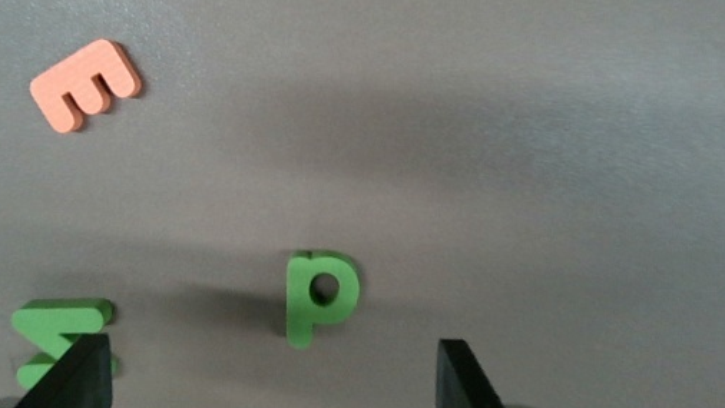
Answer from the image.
Projected onto the approach axis, the distance from the fingertips to the small green letter at [307, 309] comes to three centimetres.
The alignment correction needed for the small green letter at [307, 309] in the end effector's frame is one centimetre right and one centimetre up.
